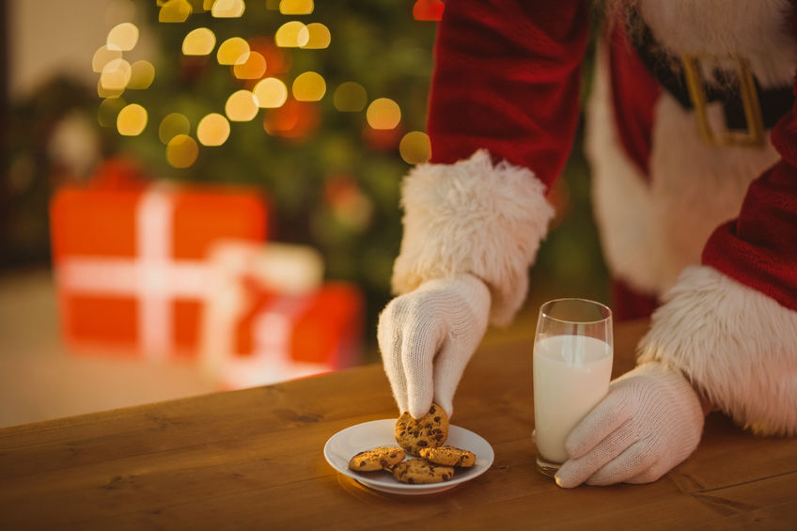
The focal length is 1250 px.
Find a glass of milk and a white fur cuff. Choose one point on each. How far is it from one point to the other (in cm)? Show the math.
Glass of milk: at (569, 372), depth ≈ 114.3 cm
White fur cuff: at (472, 228), depth ≈ 126.7 cm
Offset in the image plane ≈ 15.8 cm
Depth offset = 126.7 - 114.3 = 12.4 cm
Total distance = sqrt(offset in the image plane^2 + depth offset^2) = sqrt(15.8^2 + 12.4^2) = 20.1 cm
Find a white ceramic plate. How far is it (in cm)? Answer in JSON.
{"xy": [386, 437], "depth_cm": 118.9}
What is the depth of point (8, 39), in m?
2.712
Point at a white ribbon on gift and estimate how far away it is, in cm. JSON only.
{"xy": [144, 274], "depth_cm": 218.5}
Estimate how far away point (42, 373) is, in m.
2.224
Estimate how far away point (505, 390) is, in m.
1.300
